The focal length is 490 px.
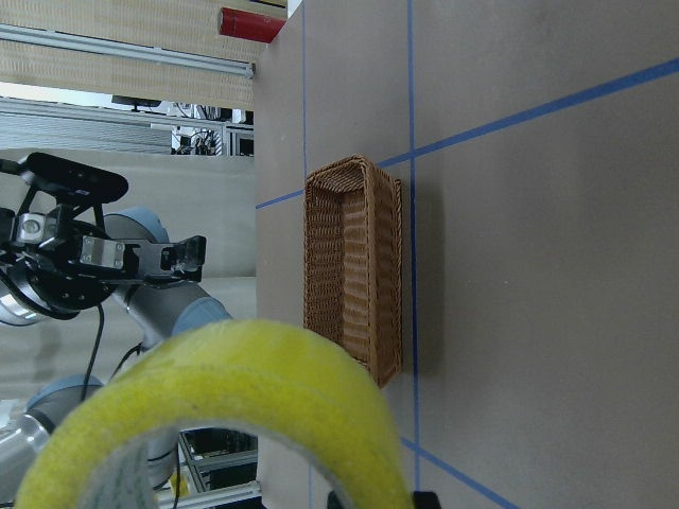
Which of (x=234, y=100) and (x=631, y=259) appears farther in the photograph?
(x=234, y=100)

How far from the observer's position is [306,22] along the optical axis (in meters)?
1.020

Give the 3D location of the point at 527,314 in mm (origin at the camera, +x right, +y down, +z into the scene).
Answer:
(185, 61, 483)

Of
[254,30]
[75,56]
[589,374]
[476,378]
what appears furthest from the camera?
[75,56]

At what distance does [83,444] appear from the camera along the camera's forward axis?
0.108 meters

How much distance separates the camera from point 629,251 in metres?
0.386

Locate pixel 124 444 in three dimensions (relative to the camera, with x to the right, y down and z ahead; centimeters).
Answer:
(-4.8, 4.3, 11.0)

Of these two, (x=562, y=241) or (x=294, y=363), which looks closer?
(x=294, y=363)

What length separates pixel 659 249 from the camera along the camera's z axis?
14.36 inches

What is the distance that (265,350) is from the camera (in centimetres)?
12.2

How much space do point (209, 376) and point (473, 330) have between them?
485mm

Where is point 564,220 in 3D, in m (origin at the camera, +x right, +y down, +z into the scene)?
(0.203, -0.030, 0.441)

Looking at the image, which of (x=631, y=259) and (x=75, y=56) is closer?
(x=631, y=259)

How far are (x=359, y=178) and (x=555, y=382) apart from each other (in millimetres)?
410

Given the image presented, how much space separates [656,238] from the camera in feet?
1.205

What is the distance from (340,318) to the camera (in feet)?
2.761

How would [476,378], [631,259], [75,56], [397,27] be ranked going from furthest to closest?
[75,56] > [397,27] > [476,378] > [631,259]

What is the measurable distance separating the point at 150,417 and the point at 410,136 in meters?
0.611

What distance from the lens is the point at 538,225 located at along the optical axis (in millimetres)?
469

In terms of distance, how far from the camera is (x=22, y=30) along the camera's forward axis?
3.755ft

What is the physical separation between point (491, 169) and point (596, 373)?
0.230m

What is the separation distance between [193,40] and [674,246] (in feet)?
5.454

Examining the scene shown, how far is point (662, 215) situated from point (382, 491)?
35.3 centimetres
